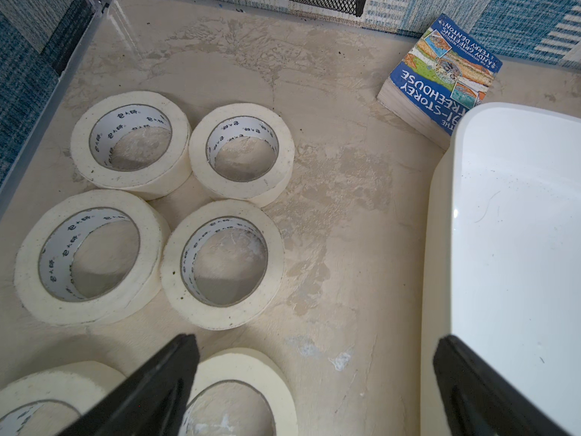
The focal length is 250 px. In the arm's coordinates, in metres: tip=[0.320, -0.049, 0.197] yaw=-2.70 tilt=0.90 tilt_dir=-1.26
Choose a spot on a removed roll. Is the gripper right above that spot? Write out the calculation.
Removed roll: pixel (77, 384)
Spot straight below the gripper: (293, 334)
Offset right in the picture ≈ -0.166 m
Offset up in the picture ≈ -0.031 m
Picture right, in the arm's axes = (cos(yaw), sin(yaw)) = (cos(-2.70), sin(-2.70)) = (-0.904, -0.427)
Picture up, in the arm's axes = (-sin(yaw), cos(yaw)) = (0.427, -0.904)
Move = offset right × picture right + offset up × picture up = -0.166 × (-0.904, -0.427) + (-0.031) × (0.427, -0.904) = (0.137, 0.099) m
Goal = tip + move = (0.320, -0.049) + (0.137, 0.099) = (0.457, 0.050) m
Length of the move = √(0.137² + 0.099²) = 0.169 m
Lined up (within 0.02 m)? 0.169 ≥ 0.02, so no
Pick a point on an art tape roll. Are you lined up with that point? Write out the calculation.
Art tape roll: pixel (52, 299)
Spot straight below the gripper: (293, 334)
Offset right in the picture ≈ -0.204 m
Offset up in the picture ≈ 0.027 m
Picture right, in the arm's axes = (cos(yaw), sin(yaw)) = (cos(-2.70), sin(-2.70)) = (-0.904, -0.427)
Picture up, in the arm's axes = (-sin(yaw), cos(yaw)) = (0.427, -0.904)
Move = offset right × picture right + offset up × picture up = -0.204 × (-0.904, -0.427) + 0.027 × (0.427, -0.904) = (0.196, 0.063) m
Goal = tip + move = (0.320, -0.049) + (0.196, 0.063) = (0.516, 0.014) m
Length of the move = √(0.196² + 0.063²) = 0.206 m
Lined up (within 0.02 m)? 0.206 ≥ 0.02, so no
